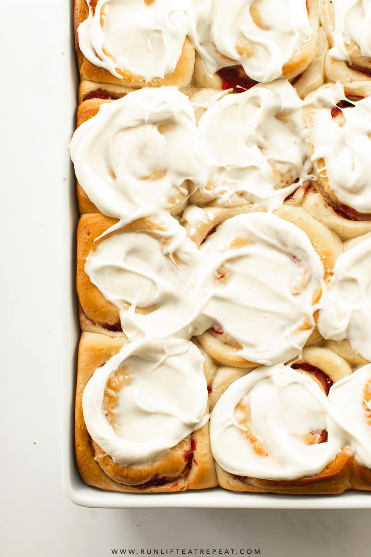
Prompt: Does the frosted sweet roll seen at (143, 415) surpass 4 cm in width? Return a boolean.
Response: True

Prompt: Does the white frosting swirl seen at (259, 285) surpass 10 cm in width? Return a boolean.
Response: False

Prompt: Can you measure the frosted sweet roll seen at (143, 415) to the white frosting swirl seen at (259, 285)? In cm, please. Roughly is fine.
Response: 10 cm.

